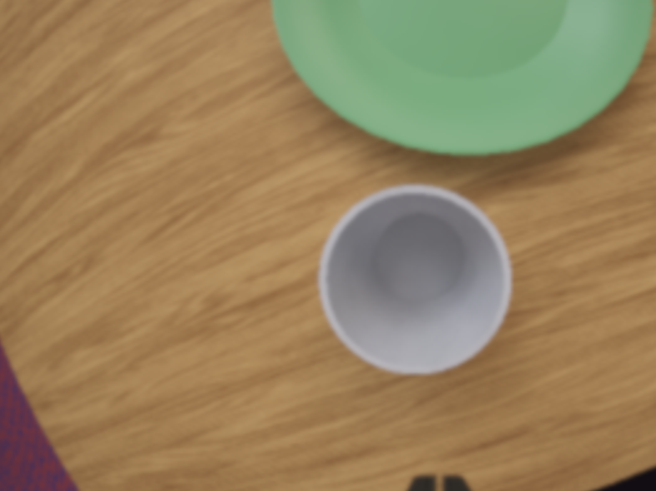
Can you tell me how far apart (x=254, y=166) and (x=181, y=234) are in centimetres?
6.7

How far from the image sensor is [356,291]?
236mm

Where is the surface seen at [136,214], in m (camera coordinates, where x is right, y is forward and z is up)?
(-0.134, 0.309, 0.025)

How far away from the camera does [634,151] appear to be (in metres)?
0.23

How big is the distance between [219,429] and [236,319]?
8.7 centimetres

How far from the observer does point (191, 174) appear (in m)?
0.30

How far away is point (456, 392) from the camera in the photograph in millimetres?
274

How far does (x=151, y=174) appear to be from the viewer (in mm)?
303

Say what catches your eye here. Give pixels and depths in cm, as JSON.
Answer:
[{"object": "cup", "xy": [414, 279], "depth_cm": 26.8}]

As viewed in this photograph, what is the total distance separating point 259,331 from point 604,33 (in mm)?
279

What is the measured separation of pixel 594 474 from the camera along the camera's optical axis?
25.9 cm

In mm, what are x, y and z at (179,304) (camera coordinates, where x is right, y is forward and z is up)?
(-103, 309, -37)

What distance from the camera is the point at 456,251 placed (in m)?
0.26

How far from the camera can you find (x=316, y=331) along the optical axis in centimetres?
28.9
